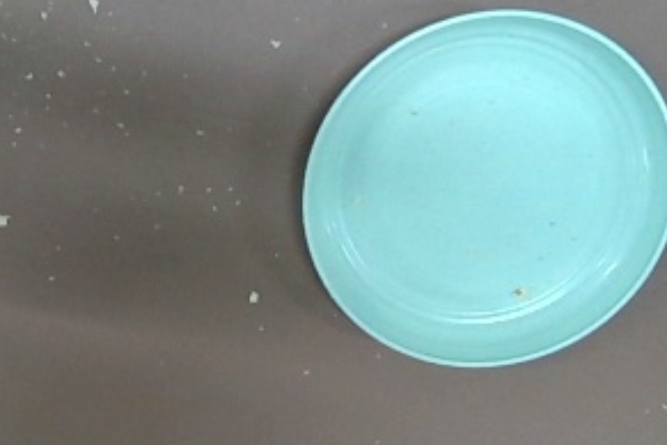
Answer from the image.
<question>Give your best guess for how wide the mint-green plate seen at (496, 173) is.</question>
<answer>About 0.199 m</answer>
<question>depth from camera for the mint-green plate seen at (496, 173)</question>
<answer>About 0.485 m</answer>
